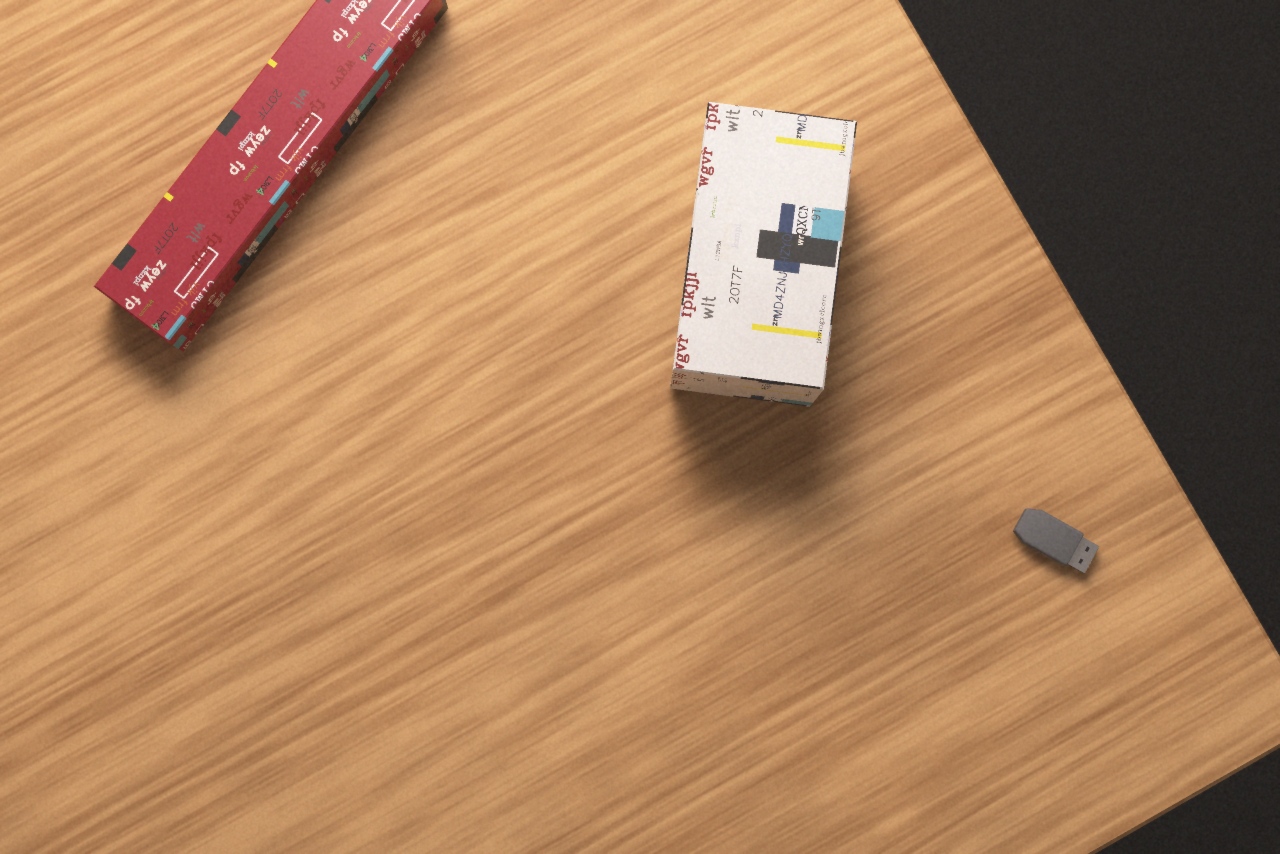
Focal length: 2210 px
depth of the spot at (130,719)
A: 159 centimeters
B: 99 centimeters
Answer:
B
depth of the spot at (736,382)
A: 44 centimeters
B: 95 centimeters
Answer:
B
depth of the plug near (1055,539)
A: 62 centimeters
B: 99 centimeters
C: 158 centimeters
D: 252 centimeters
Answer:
B
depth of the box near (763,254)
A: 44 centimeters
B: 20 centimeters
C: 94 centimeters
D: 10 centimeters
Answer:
C
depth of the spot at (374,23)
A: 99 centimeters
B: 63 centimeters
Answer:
A
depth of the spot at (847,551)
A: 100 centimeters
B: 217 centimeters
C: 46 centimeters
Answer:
A
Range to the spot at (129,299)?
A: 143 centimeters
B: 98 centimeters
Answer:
B
